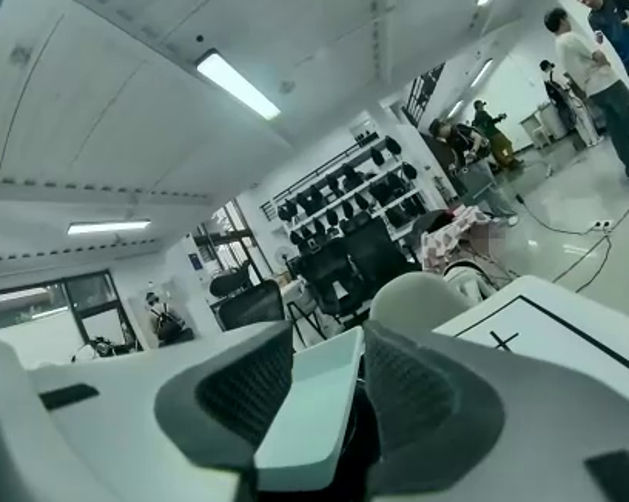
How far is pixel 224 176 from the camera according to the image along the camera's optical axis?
11.902 feet

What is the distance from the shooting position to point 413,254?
1.969 m

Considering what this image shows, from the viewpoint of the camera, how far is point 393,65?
9.042 ft

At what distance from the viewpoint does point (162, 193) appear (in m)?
3.102

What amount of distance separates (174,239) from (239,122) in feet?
10.416

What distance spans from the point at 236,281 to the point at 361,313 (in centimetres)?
147.8

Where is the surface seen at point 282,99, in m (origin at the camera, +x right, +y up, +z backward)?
(-0.422, 1.898, -2.533)

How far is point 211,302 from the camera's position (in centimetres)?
491.1

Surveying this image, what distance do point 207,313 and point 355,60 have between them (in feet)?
17.401

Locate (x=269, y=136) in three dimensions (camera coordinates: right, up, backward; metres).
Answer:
(-0.647, 1.567, -2.927)

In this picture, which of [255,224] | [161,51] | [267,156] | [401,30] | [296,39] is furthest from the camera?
[255,224]

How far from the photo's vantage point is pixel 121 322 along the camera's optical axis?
3.606 metres

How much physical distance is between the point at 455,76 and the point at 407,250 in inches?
172.86

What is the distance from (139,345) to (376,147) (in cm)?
511.1

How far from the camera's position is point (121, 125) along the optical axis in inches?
63.16

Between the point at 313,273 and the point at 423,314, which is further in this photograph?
the point at 313,273

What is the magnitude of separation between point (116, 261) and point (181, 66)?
13.467 feet

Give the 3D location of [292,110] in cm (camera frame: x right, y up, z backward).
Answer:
(-33.3, 195.3, -286.0)

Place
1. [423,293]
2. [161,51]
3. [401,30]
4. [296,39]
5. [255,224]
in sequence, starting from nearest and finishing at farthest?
[423,293] → [161,51] → [296,39] → [401,30] → [255,224]

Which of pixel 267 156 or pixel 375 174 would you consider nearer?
pixel 375 174

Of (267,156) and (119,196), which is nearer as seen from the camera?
(119,196)

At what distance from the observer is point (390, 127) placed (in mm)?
3173

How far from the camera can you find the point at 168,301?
427.3cm
